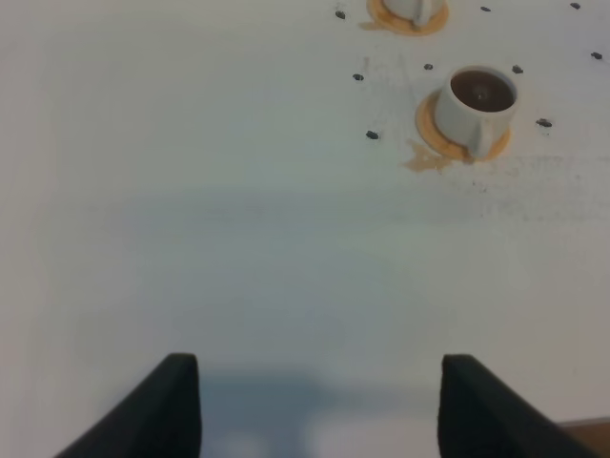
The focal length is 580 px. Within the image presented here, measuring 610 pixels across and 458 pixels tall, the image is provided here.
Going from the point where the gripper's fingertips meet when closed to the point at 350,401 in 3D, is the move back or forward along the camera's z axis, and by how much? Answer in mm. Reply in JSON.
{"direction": "forward", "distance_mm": 211}

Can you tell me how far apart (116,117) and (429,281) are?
10.16 inches

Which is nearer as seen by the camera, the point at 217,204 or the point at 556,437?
the point at 556,437

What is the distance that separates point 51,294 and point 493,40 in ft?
1.368

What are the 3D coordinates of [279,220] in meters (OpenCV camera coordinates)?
(-0.021, -0.008, 0.398)

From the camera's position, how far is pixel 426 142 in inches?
17.62

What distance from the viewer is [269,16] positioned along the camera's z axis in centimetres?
51.4

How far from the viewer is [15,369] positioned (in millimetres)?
328

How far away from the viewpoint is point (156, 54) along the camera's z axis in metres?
0.475

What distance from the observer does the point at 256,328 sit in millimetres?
354

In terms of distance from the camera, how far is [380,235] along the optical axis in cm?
39.9

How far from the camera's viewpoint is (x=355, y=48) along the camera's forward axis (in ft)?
1.644

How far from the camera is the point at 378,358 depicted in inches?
13.78

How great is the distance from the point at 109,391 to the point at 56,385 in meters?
0.029

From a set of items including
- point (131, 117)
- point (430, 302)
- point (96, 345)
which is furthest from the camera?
point (131, 117)

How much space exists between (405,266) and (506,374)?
90 mm

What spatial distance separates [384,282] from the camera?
14.93 inches

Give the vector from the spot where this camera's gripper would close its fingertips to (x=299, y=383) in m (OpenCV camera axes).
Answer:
(-0.009, 0.058, 0.214)

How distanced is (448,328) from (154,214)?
0.680 feet

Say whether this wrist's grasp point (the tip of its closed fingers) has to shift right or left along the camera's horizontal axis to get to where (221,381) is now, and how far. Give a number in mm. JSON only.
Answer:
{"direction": "left", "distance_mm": 54}

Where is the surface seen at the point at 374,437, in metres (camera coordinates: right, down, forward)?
(0.036, 0.114, 0.324)

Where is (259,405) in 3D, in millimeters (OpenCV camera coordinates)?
(-29, 98, 328)

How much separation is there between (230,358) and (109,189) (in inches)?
5.91

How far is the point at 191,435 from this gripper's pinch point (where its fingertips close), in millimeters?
36

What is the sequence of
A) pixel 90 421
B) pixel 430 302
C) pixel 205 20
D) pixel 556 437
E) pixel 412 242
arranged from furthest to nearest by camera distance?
pixel 205 20, pixel 412 242, pixel 430 302, pixel 90 421, pixel 556 437

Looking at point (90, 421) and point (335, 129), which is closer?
point (90, 421)

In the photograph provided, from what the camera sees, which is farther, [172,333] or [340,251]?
[340,251]
